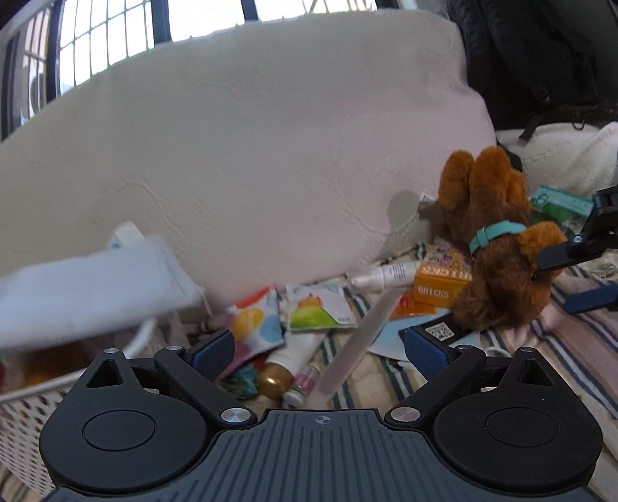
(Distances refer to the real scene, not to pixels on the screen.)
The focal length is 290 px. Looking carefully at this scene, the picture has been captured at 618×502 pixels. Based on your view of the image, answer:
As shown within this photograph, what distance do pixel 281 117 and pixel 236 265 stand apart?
0.216 m

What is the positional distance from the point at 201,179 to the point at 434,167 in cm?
33.6

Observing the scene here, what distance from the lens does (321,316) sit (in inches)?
12.64

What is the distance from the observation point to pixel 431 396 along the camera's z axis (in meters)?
0.068

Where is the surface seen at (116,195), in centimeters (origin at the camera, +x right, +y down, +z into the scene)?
(-31.0, -10.4, 34.2)

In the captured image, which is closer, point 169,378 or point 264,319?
point 169,378

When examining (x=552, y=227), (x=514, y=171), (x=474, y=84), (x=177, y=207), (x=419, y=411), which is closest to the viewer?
(x=419, y=411)

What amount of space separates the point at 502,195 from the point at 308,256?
0.263 metres

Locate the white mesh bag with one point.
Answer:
(85, 281)

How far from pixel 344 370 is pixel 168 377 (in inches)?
8.81

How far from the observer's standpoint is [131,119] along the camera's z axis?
0.331 m

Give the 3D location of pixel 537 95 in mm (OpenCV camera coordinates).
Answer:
(381, -301, 337)

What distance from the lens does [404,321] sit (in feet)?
1.009

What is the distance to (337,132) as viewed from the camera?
1.224ft

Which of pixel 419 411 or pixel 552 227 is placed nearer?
pixel 419 411

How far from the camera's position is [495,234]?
9.70 inches

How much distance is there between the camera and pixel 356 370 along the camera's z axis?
274mm

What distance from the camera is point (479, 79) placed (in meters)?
0.427
